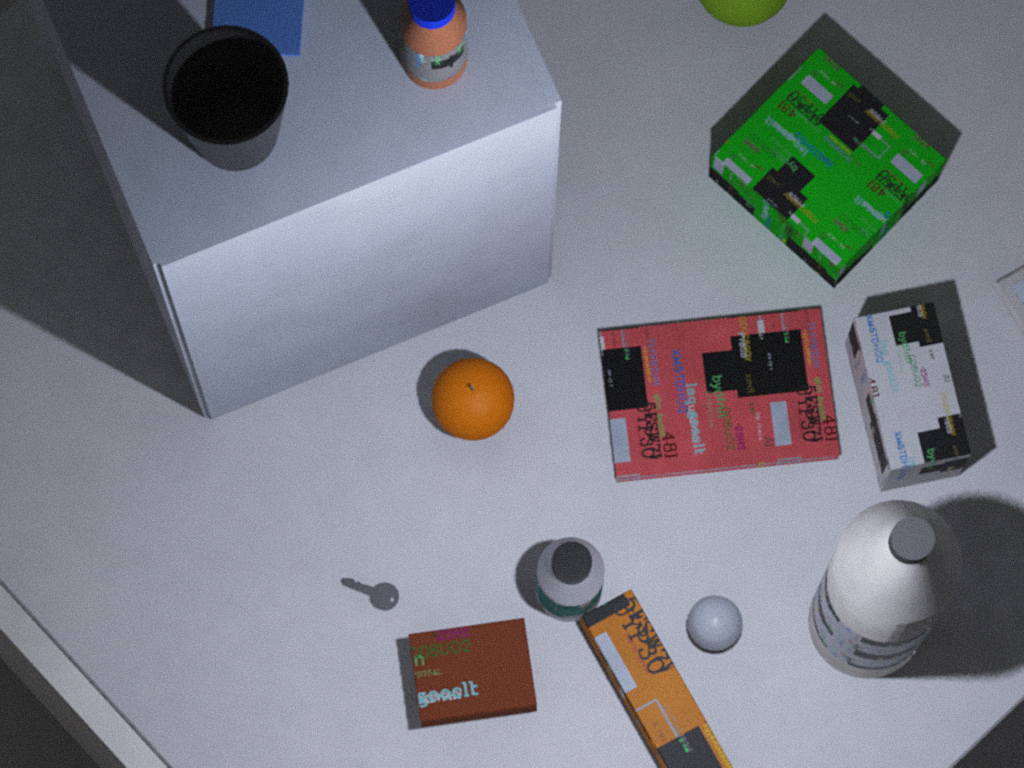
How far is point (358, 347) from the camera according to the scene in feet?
8.83

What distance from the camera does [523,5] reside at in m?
2.80

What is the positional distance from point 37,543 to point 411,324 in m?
0.33

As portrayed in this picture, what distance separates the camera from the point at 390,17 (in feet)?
7.70

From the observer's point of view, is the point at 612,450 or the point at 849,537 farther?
the point at 612,450

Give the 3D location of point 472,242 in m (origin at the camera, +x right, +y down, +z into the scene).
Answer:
(-0.029, -0.103, 2.549)

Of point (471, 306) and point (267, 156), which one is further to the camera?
point (471, 306)

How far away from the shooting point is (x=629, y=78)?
109.60 inches

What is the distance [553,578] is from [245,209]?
43.2cm

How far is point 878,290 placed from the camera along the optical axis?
2742mm

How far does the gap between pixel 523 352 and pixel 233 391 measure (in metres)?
0.23

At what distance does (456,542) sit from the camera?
2.69 m

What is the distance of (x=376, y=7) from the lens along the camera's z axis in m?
2.35

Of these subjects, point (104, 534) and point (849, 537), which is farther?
point (104, 534)

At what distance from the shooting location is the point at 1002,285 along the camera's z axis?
2.73m

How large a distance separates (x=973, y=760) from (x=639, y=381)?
753 mm

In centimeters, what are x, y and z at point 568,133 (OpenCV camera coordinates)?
(4.5, -19.8, 277.2)
